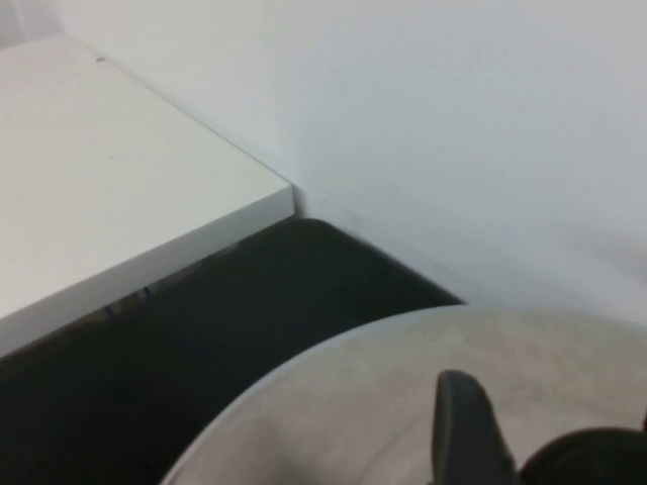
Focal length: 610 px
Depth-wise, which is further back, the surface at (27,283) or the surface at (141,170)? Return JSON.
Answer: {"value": "surface at (141,170)"}
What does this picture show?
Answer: A pale round object sits on a dark surface beside a white slab-like shelf or tabletop and a plain white wall, with dark gripper parts at the bottom right.
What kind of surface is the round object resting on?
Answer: A dark, blackish surface
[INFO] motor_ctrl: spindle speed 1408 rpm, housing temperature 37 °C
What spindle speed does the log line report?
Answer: 1408 rpm
